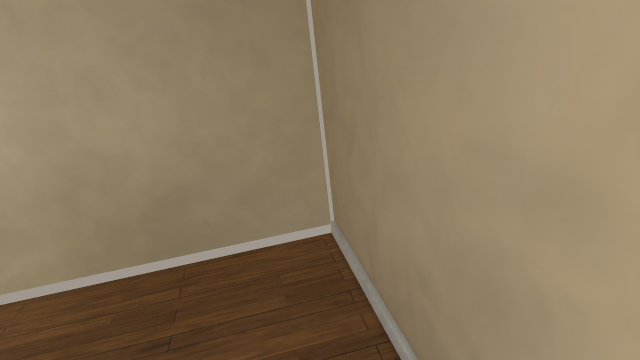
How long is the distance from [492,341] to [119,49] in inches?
115.23

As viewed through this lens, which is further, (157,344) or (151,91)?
(151,91)

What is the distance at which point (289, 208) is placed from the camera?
337.6 centimetres

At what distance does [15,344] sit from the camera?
2449mm

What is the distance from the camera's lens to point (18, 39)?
246.0 cm

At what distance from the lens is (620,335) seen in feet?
2.313

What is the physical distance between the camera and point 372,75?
5.675ft

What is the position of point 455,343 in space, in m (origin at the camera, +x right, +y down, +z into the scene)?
(0.537, 0.648, 1.402)

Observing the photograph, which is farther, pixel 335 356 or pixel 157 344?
pixel 157 344

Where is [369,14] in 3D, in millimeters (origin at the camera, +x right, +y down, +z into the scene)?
(228, -762, 1627)

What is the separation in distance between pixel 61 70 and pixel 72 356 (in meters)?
1.984

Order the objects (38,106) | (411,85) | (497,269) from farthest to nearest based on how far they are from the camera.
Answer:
(38,106) > (411,85) > (497,269)

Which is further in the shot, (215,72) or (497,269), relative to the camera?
(215,72)

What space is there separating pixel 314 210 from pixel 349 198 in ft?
2.892

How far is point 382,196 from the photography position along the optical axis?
1913mm

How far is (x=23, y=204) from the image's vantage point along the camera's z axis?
282.5 cm

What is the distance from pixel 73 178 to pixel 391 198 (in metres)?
2.575

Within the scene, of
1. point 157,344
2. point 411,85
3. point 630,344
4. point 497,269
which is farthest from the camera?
point 157,344

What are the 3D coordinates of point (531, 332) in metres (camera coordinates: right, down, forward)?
(0.573, 0.413, 0.958)

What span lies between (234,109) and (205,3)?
80.6 centimetres

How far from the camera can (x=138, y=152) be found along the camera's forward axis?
113.86 inches

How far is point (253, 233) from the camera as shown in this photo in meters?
3.377

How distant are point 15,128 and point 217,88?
1.501m
